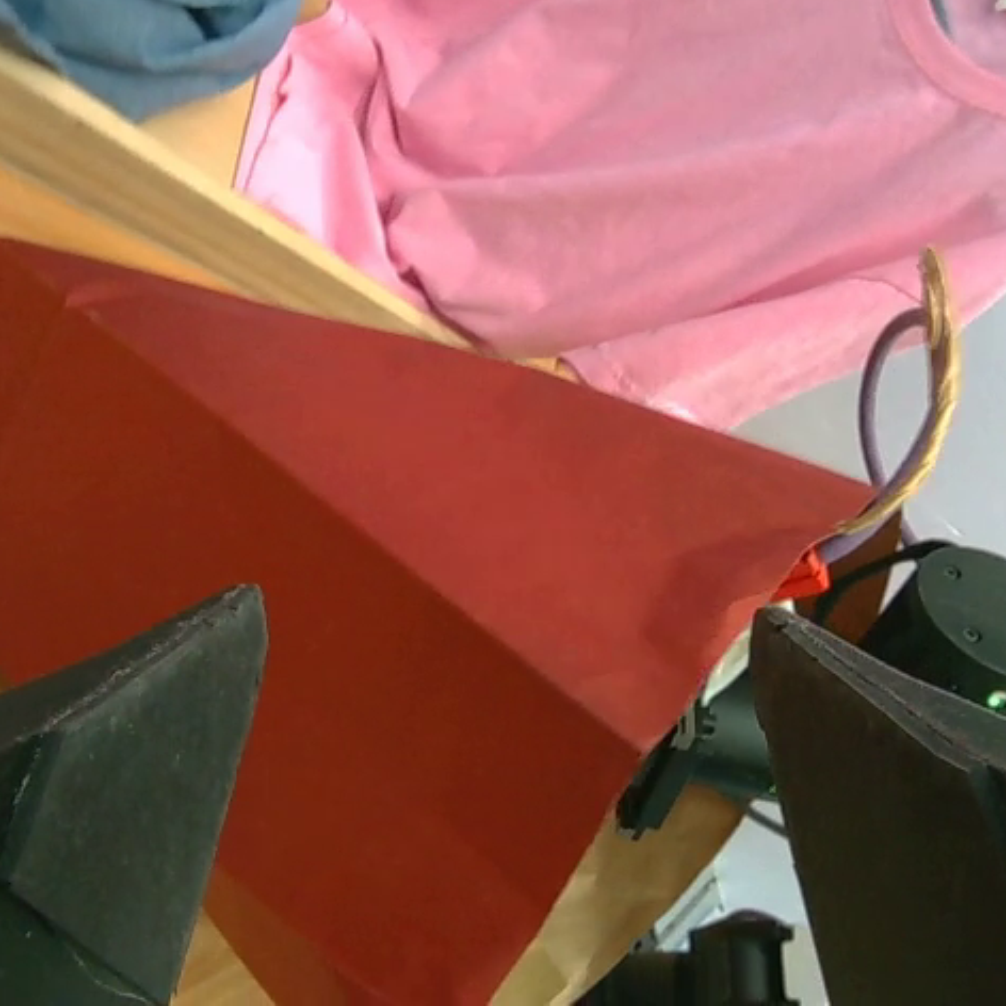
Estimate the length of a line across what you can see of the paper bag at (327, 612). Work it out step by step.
Physical size ≈ 19.1 cm
Endpoints: (224, 917), (419, 342)
Size in pixels = √((419 - 224)² + (917 - 342)²) = 607 px
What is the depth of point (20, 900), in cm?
7.5
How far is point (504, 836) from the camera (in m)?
0.180
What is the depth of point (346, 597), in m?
0.197
